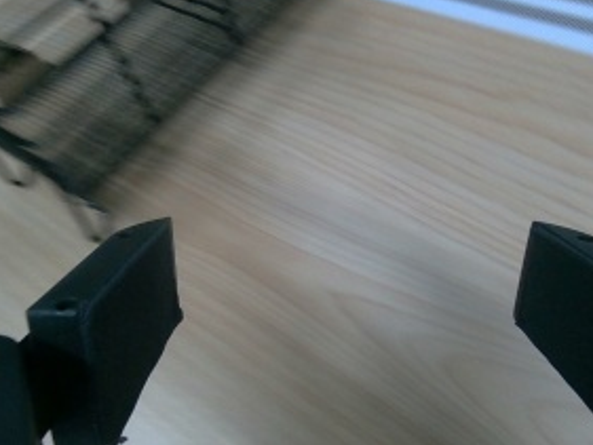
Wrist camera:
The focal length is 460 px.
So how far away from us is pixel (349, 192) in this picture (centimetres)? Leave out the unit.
20.6
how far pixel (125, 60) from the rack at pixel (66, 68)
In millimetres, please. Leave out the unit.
39
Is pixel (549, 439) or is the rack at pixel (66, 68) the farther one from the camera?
rack at pixel (66, 68)
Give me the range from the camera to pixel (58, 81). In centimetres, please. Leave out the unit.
27.2
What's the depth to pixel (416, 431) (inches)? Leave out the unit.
6.0
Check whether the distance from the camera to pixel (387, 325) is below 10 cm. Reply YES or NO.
NO
